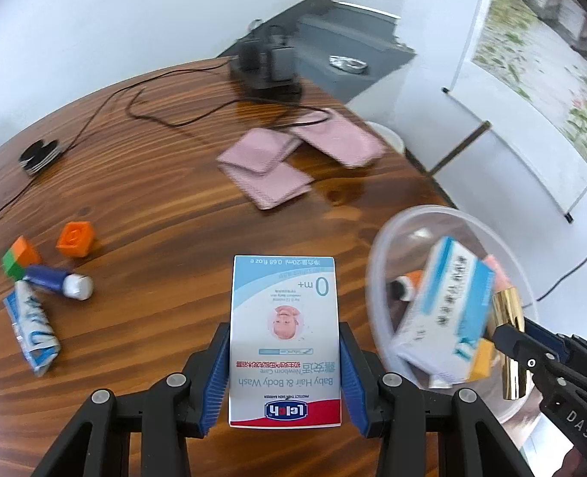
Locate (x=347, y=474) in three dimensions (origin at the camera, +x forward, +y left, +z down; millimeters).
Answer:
(130, -42, 168)

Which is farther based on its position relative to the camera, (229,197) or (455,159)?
(455,159)

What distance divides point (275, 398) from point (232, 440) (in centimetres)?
10.0

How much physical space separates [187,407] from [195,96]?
0.504 meters

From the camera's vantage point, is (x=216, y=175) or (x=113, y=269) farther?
(x=216, y=175)

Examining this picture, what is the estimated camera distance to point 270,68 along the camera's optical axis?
0.380 meters

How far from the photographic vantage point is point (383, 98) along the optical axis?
1220 mm

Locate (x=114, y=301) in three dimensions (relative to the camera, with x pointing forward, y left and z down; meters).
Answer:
(0.187, 0.156, 0.052)

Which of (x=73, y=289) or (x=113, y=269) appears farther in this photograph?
(x=113, y=269)

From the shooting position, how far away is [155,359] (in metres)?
0.166

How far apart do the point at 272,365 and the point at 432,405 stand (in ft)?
0.201

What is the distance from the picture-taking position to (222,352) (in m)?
0.090

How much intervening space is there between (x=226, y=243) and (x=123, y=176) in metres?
0.181

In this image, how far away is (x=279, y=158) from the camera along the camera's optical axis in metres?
0.311

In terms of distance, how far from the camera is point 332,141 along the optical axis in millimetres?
296

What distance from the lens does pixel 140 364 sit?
6.34 inches

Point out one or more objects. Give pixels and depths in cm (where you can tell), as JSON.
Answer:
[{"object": "crumpled tube", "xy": [32, 323]}, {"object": "orange cube", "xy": [76, 238], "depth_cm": 19.7}, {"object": "white cap", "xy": [78, 287], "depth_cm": 16.6}, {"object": "bowl", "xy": [376, 250], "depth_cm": 20.8}, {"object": "wooden table", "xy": [157, 216], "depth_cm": 24.6}, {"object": "black cable", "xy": [104, 104]}]

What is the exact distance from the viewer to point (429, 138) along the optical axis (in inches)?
45.41
